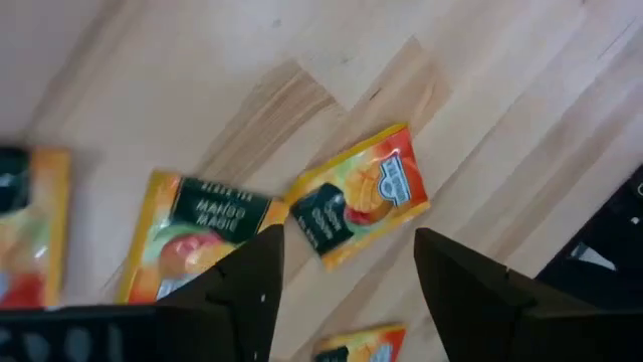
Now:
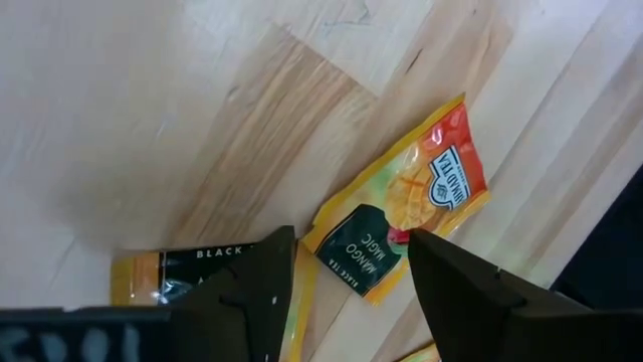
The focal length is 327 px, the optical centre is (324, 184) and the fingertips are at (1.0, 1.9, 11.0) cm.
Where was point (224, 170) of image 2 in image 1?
[242, 135]
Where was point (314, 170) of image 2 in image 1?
[298, 151]
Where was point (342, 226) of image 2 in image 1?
[312, 195]
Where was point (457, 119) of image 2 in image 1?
[400, 138]
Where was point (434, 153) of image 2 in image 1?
[383, 158]
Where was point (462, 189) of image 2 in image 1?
[404, 191]
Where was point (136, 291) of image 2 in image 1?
[164, 197]
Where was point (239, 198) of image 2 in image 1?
[247, 156]
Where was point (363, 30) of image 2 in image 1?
[342, 69]
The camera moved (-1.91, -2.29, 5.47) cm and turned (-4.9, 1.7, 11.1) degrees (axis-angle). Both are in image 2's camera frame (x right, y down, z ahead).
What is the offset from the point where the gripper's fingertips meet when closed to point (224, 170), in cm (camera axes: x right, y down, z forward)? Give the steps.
Same point in image 1: (242, 135)
Lens distortion: small
With the camera's turn undone = (242, 135) rotated by (4.9, -1.7, -11.1) degrees = (220, 124)
Disparity in y = 124 - 170 = -46 px
Pixels from centre = 124 - 184 = -60 px
Depth = (focal length · move down - pixels from centre · move ahead) / disparity = (327 · (-2.29) - (-60) · 5.47) / (-46) = (-748.83 - (-328.2)) / (-46) = -420.63 / (-46) = 9.1 cm
Right of the camera = (x - centre x) · depth / focal length = (224 - 324) · 9.1 / 327 = -2.8 cm
Down from the camera = (y - centre y) · depth / focal length = (170 - 184) · 9.1 / 327 = -0.4 cm
Offset = (right, down, depth) - fingertips = (-2.8, -0.4, 9.1) - (1.0, 1.9, 11.0) = (-3.8, -2.3, -1.9) cm
Between the fingers? no
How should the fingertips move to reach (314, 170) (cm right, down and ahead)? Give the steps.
Same point in image 1: (298, 151)
Lens distortion: small
With the camera's turn undone = (298, 151) rotated by (4.9, -1.7, -11.1) degrees = (279, 129)
Disparity in y = 129 - 170 = -41 px
Pixels from centre = 129 - 184 = -55 px
Depth = (focal length · move down - pixels from centre · move ahead) / disparity = (327 · (-2.29) - (-55) · 5.47) / (-41) = (-748.83 - (-300.85)) / (-41) = -447.98 / (-41) = 10.9 cm
Right of the camera = (x - centre x) · depth / focal length = (314 - 324) · 10.9 / 327 = -0.3 cm
Down from the camera = (y - centre y) · depth / focal length = (170 - 184) · 10.9 / 327 = -0.5 cm
Offset = (right, down, depth) - fingertips = (-0.3, -0.5, 10.9) - (1.0, 1.9, 11.0) = (-1.3, -2.4, -0.1) cm
Between the fingers? no
